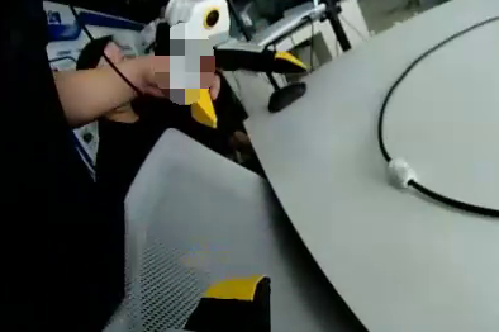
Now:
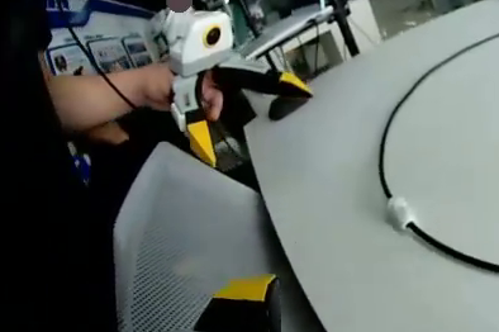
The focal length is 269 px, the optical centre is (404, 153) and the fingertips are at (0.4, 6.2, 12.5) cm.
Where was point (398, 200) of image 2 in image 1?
[398, 162]
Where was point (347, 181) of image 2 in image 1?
[348, 153]
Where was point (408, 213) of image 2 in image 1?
[408, 172]
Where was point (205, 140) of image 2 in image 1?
[207, 104]
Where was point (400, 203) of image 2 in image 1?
[401, 164]
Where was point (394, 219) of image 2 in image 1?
[395, 179]
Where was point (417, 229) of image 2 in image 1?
[418, 186]
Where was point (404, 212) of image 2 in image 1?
[405, 171]
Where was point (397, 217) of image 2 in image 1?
[398, 176]
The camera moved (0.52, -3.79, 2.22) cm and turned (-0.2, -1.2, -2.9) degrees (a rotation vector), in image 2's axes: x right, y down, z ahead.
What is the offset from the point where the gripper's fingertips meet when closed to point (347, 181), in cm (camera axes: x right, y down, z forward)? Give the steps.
Same point in image 1: (348, 153)
Lens distortion: small
With the camera's turn undone = (348, 153) rotated by (0.2, 1.2, 2.9) degrees = (354, 149)
Parallax in y = 149 − 181 = -32 px
Pixels from centre = 149 − 153 = -4 px
Depth = (focal length × move down − pixels from centre × move ahead) / parallax = (269 × (-3.79) − (-4) × 2.22) / (-32) = (-1019.51 − (-8.88)) / (-32) = -1010.63 / (-32) = 31.6 cm
Right of the camera ≈ -6.9 cm
Down from the camera ≈ 3.4 cm
From the fingertips = (right, down, depth) − fingertips = (-6.9, 3.4, 31.6) − (0.4, 6.2, 12.5) = (-7.3, -2.8, 19.1) cm
Between the fingers? no
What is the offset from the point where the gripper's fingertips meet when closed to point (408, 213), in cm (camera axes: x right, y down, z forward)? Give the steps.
Same point in image 1: (408, 172)
Lens distortion: small
With the camera's turn undone = (408, 172) rotated by (0.2, 1.2, 2.9) degrees = (413, 171)
Parallax in y = 171 − 213 = -42 px
Pixels from centre = 171 − 153 = 18 px
Depth = (focal length × move down − pixels from centre × move ahead) / parallax = (269 × (-3.79) − 18 × 2.22) / (-42) = (-1019.51 − 39.96) / (-42) = -1059.47 / (-42) = 25.2 cm
Right of the camera ≈ 0.3 cm
Down from the camera ≈ 5.8 cm
From the fingertips = (right, down, depth) − fingertips = (0.3, 5.8, 25.2) − (0.4, 6.2, 12.5) = (-0.1, -0.4, 12.7) cm
Between the fingers? no
